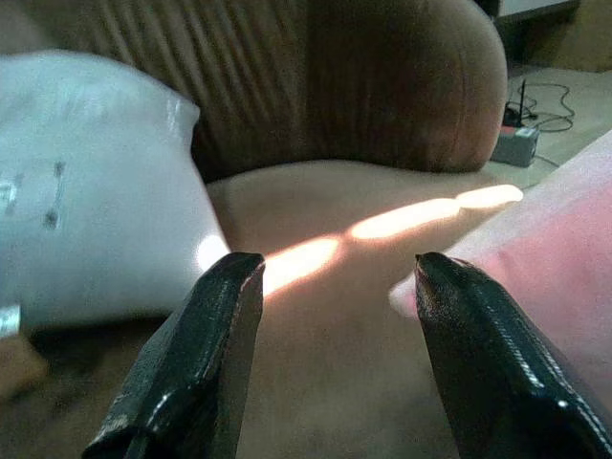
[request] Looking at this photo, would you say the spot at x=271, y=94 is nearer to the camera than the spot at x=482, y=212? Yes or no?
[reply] No.
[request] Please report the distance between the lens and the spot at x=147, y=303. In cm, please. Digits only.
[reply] 33.0
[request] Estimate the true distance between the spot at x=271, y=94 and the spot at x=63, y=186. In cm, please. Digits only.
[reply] 44.5
